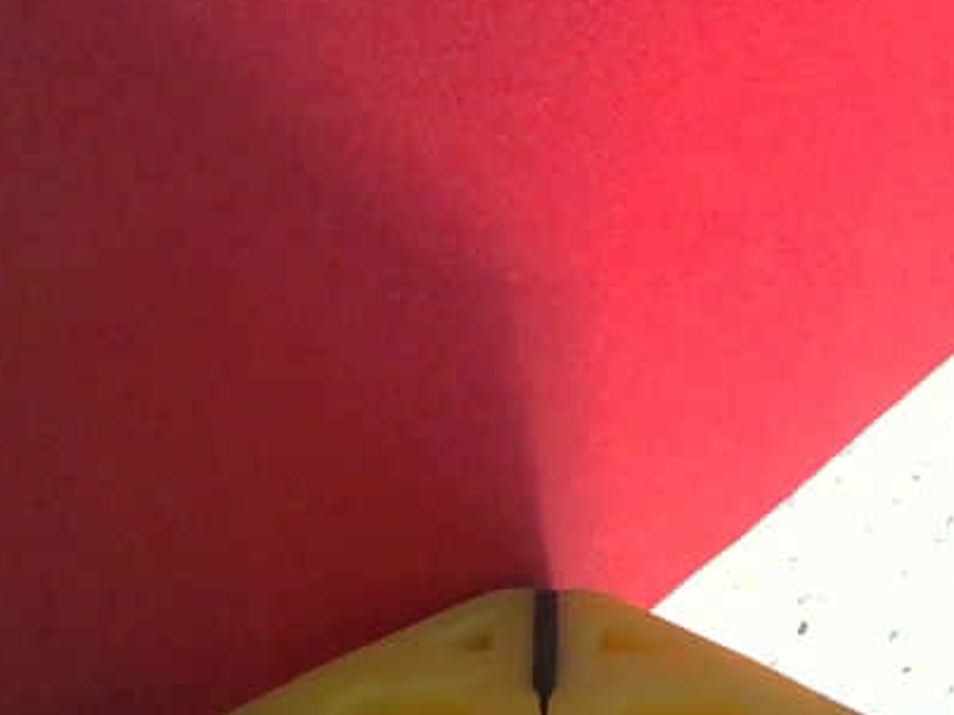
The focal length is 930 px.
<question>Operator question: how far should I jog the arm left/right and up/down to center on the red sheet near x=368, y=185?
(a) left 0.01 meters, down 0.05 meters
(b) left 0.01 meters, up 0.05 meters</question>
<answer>b</answer>
